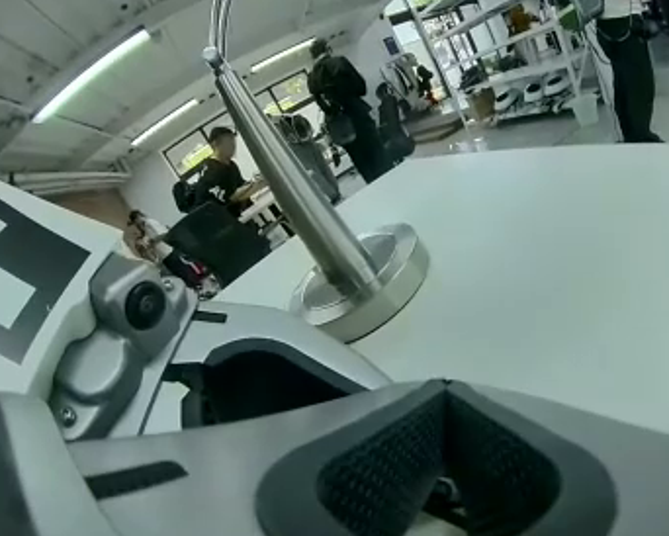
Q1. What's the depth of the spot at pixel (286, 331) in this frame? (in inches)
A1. 5.6 inches

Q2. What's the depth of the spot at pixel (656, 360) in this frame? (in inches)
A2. 3.1 inches

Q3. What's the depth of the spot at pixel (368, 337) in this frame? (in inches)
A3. 9.5 inches

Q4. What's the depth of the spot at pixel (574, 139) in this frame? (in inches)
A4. 68.9 inches

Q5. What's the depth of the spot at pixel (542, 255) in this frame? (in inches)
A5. 7.1 inches

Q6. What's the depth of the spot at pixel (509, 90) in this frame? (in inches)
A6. 111.6 inches

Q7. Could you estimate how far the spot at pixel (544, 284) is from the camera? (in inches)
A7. 6.3 inches

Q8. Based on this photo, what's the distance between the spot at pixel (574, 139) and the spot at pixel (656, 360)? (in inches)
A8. 106.0 inches

